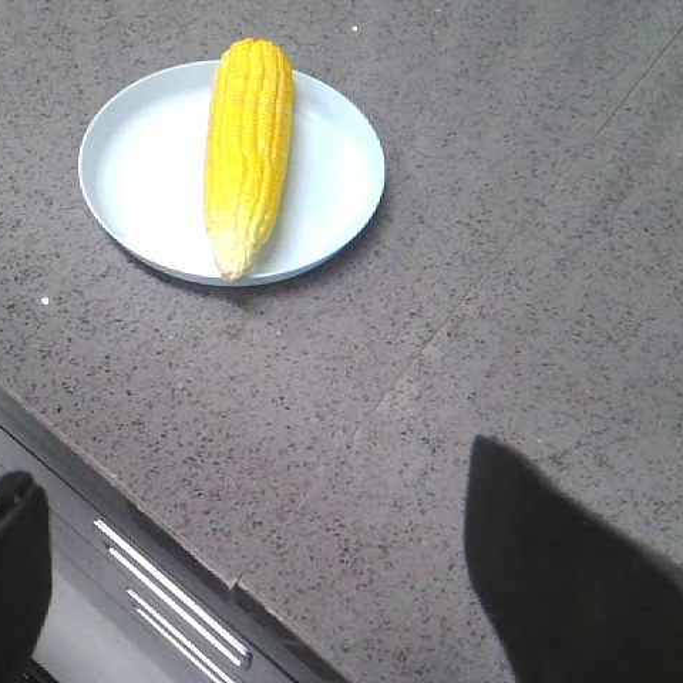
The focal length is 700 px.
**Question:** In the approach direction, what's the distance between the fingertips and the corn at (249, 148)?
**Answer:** approx. 29.8cm

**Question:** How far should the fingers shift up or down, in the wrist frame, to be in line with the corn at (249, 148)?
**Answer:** up: 2.6cm

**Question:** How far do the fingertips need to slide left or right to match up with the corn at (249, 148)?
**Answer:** left: 0.5cm

